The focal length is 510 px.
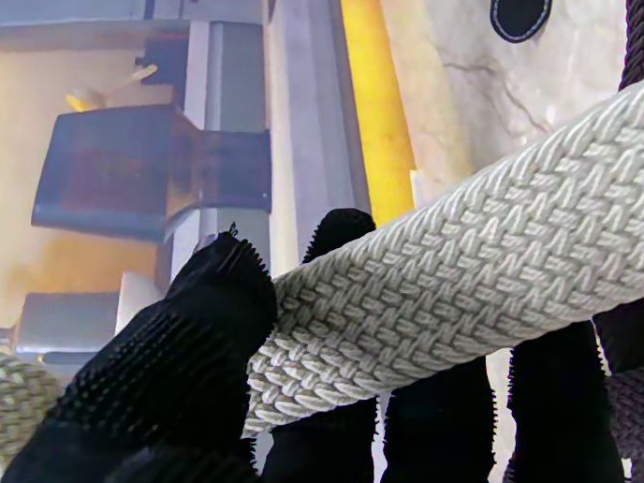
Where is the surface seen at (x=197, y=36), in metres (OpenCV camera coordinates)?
(-0.167, -0.273, 0.702)

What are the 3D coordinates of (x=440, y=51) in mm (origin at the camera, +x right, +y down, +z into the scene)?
(112, -180, 504)

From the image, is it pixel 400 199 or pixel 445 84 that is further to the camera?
pixel 400 199

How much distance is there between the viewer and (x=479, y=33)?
400 millimetres

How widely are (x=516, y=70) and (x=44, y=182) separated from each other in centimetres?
48.0

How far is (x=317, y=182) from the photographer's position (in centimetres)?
59.2

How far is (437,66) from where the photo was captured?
1.690ft

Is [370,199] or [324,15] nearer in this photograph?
[370,199]

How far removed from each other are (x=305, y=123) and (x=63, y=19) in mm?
374

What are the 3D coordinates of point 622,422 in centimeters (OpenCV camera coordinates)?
(11.2, 6.8, 19.0)

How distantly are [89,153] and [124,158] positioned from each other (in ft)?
0.135

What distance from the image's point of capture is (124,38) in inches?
27.13

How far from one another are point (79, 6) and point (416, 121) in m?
0.497

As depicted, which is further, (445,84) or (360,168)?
(360,168)

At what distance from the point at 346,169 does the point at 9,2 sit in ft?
1.772

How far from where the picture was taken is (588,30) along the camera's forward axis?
25.6 cm

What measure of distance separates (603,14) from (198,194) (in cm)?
41.7

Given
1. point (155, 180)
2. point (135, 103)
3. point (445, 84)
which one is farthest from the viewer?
point (135, 103)

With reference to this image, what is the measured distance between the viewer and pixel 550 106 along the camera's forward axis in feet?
0.974

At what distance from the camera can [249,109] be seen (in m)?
0.639

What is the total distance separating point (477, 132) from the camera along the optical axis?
41.7cm

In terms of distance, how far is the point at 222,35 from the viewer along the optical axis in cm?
70.9

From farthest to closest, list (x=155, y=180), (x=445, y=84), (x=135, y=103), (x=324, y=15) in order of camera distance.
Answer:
(x=324, y=15) → (x=135, y=103) → (x=155, y=180) → (x=445, y=84)
